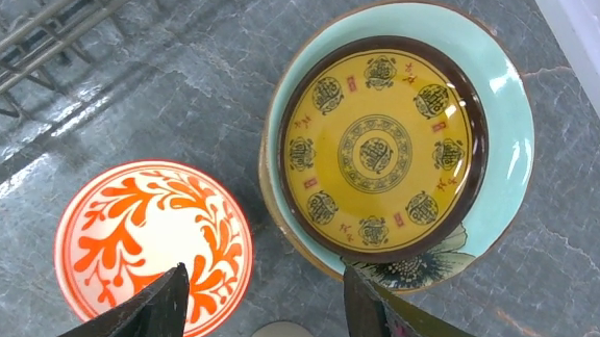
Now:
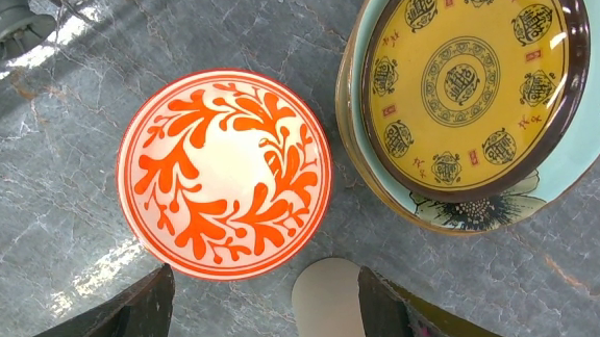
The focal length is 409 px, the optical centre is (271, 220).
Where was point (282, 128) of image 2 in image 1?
[211, 205]
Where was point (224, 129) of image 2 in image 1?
[162, 208]
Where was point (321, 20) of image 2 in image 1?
[246, 109]
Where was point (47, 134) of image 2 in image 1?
[6, 221]
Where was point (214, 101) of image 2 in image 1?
[148, 185]
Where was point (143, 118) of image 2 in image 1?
[77, 204]
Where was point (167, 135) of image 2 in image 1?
[108, 217]
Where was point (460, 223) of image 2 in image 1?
[393, 282]
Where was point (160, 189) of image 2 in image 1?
[104, 266]
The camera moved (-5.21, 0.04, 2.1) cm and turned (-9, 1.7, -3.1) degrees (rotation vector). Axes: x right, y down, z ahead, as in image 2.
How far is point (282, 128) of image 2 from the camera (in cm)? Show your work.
In image 1: (211, 205)
Lens distortion: small
Without the rotation = (211, 205) rotated by (9, -1.7, 3.1) degrees = (200, 136)
Shift in x = 200 - 282 = -82 px
Pixels from centre = 200 - 271 = -71 px
Depth = (focal length * move right - pixels from centre * move ahead) / shift = (409 * (-5.21) - (-71) * 2.1) / (-82) = (-2130.89 - (-149.1)) / (-82) = -1981.79 / (-82) = 24.2 cm
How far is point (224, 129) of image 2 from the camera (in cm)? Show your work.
In image 1: (162, 208)
Lens distortion: small
Without the rotation = (162, 208) rotated by (9, -1.7, 3.1) degrees = (149, 136)
Shift in x = 149 - 224 = -75 px
Pixels from centre = 149 - 271 = -122 px
Depth = (focal length * move right - pixels from centre * move ahead) / shift = (409 * (-5.21) - (-122) * 2.1) / (-75) = (-2130.89 - (-256.2)) / (-75) = -1874.69 / (-75) = 25.0 cm
